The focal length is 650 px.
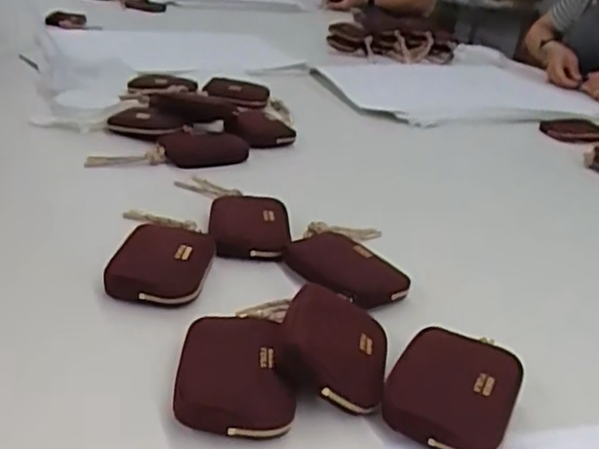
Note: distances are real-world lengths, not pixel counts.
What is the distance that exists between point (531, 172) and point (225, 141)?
0.492 metres

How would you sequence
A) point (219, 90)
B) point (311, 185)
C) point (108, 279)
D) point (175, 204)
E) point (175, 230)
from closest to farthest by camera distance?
point (108, 279), point (175, 230), point (175, 204), point (311, 185), point (219, 90)

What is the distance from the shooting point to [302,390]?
0.455 meters

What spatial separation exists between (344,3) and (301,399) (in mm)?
1842

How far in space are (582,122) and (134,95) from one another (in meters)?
0.763

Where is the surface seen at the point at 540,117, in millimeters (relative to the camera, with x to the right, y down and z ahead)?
(428, -191, 1181)

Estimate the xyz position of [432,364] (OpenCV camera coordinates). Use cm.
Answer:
(9.5, 10.1, 48.0)

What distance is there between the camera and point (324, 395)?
450 mm

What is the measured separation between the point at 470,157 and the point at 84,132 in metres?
0.604

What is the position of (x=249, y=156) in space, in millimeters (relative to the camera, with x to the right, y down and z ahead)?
(-66, -89, 846)

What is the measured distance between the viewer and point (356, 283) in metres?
0.608

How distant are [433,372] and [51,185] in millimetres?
568

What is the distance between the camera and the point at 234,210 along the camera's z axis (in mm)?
676

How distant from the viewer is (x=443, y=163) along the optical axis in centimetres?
102.0

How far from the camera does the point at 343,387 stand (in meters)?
0.460

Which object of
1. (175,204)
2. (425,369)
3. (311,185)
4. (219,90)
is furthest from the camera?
(219,90)

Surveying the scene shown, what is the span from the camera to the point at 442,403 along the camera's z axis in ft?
1.457

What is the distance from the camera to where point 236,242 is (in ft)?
2.079

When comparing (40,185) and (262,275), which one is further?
(40,185)

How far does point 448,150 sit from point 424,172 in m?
0.131

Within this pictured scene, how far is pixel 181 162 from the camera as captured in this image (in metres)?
0.809

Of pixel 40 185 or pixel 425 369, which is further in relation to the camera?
pixel 40 185

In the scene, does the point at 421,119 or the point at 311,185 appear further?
the point at 421,119
